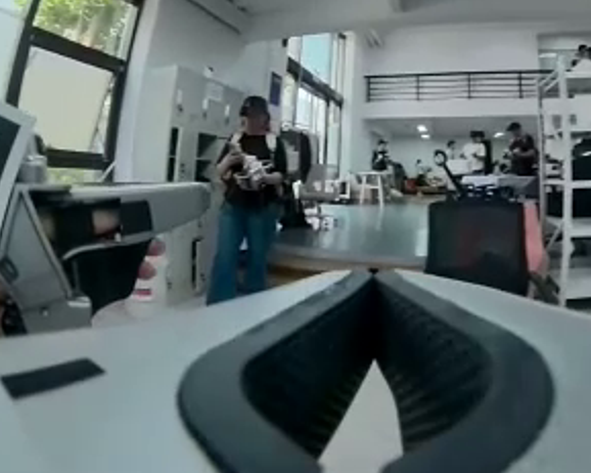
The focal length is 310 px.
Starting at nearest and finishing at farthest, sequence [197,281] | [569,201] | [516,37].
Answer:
[569,201]
[197,281]
[516,37]

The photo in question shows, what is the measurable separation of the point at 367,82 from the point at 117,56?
4.114m

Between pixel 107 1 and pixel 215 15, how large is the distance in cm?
108.3

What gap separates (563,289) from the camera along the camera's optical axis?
184.1 centimetres

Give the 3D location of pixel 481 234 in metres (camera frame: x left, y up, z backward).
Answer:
(-0.885, -0.040, -1.356)

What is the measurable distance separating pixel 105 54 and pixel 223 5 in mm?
1334

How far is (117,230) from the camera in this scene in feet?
0.634

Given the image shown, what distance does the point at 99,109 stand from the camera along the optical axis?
99.21 inches

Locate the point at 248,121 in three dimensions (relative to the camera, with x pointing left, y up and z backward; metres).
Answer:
(0.346, 0.759, -2.043)

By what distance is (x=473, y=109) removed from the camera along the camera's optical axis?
4178 millimetres

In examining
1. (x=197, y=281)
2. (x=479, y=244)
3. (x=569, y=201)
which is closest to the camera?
(x=479, y=244)

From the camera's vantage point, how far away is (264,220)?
228.7cm

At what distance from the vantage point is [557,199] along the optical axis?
7.536ft

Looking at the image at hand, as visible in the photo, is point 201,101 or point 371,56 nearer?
point 201,101

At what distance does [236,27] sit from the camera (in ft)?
9.693

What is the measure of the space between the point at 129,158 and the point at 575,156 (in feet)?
11.925

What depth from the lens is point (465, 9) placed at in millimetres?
2023

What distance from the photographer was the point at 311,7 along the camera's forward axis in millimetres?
2667

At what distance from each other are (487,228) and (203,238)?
7.233 feet

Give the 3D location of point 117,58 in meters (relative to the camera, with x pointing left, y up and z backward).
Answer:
(1.698, 1.432, -2.382)

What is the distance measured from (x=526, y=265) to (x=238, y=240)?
70.53 inches

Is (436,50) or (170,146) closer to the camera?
(170,146)

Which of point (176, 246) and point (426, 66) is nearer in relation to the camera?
point (176, 246)
